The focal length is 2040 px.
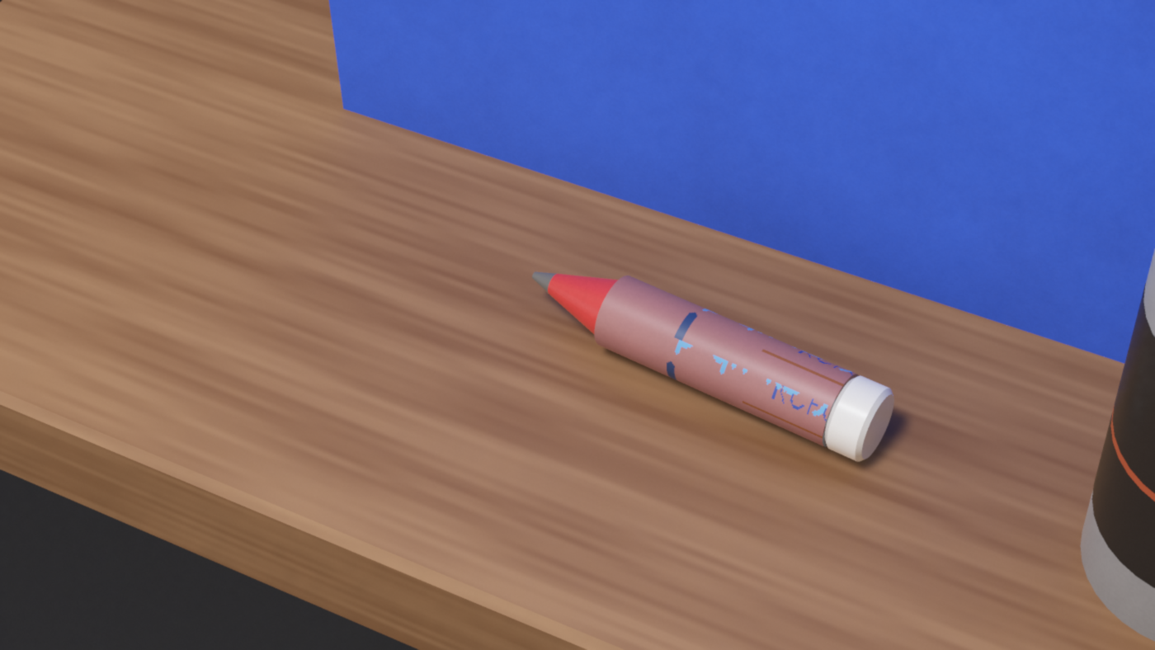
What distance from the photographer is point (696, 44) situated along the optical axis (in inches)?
17.32

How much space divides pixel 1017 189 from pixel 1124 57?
0.142ft

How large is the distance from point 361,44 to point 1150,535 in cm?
22.1

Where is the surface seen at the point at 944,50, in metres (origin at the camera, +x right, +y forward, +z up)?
(0.074, 0.410, 0.055)

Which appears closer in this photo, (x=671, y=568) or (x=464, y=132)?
(x=671, y=568)

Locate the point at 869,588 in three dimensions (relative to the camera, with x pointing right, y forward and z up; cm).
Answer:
(5.8, 40.4, -5.2)

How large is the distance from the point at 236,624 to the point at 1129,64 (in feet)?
3.710

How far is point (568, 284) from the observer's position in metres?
0.448

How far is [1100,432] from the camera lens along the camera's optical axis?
431 mm

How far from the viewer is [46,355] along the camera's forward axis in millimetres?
453

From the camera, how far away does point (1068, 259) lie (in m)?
0.432

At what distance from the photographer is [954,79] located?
41.4 centimetres

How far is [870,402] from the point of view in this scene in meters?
0.416

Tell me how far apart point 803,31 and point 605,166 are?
0.237ft

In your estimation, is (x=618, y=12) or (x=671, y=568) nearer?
(x=671, y=568)

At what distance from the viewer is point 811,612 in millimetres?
400

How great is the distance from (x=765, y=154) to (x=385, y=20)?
0.097 meters

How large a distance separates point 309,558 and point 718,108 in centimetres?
13.2

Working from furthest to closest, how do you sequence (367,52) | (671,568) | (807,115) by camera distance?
(367,52)
(807,115)
(671,568)

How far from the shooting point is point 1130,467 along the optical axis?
37.4 cm

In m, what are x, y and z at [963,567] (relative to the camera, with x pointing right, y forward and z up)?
(0.077, 0.407, -0.048)

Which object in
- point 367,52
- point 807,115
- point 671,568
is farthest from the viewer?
point 367,52

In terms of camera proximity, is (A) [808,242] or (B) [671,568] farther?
(A) [808,242]
